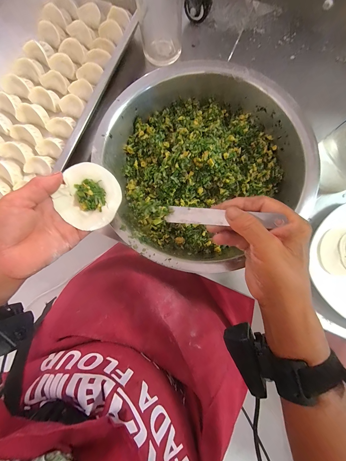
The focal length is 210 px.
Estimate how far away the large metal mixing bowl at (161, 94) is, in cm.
29.6
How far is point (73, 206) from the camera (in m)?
0.22
